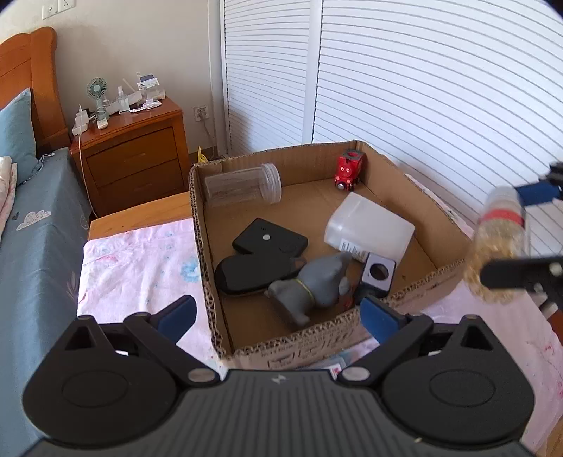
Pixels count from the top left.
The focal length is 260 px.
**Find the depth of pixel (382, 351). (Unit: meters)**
Its depth is about 0.069 m.

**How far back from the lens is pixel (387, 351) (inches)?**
The camera is 2.7 in from pixel (387, 351).

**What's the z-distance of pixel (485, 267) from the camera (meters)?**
0.109 m or so.

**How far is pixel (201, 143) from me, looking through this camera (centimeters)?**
Estimated at 144.7 cm.

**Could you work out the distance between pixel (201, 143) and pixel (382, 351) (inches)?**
My estimate is 62.0 in.

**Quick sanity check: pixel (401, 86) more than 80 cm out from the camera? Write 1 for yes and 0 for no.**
0

